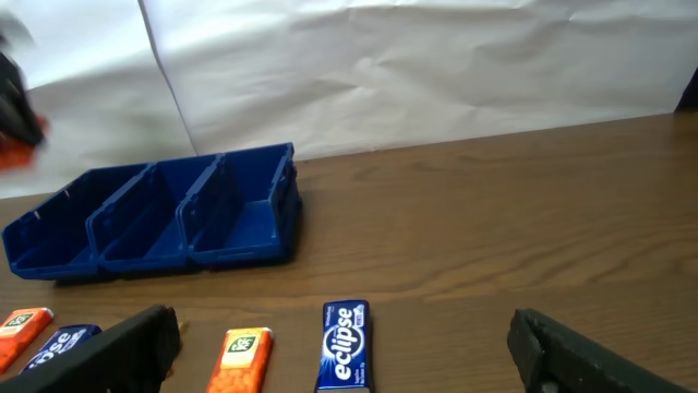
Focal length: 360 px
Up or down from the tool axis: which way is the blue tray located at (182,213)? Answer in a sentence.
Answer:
For pointing at the blue tray located at (182,213), the required vertical shift in the gripper frame is down.
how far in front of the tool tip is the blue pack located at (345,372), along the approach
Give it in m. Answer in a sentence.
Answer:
The gripper's remaining advance to be level with the blue pack located at (345,372) is 0.08 meters.
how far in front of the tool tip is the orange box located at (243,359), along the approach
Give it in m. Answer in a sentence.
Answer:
The gripper's remaining advance to be level with the orange box located at (243,359) is 0.10 meters.
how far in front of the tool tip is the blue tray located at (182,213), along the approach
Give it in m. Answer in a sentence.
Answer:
The gripper's remaining advance to be level with the blue tray located at (182,213) is 0.24 meters.
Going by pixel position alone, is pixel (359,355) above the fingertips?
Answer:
No.
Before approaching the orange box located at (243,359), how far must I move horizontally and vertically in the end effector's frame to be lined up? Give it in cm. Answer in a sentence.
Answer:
To line the gripper up with the orange box located at (243,359) in its own frame, it should move 8 centimeters left and 16 centimeters down.
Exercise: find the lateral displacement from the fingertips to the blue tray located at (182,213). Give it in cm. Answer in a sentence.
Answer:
The sideways correction needed to align the end effector with the blue tray located at (182,213) is 17 centimeters left.
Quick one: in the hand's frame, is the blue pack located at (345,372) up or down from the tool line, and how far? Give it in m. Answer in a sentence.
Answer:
The up/down offset of the blue pack located at (345,372) from the tool axis, in the gripper's frame, is 0.14 meters down.
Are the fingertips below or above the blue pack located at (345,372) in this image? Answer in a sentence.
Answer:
In the image, the fingertips are above the blue pack located at (345,372).
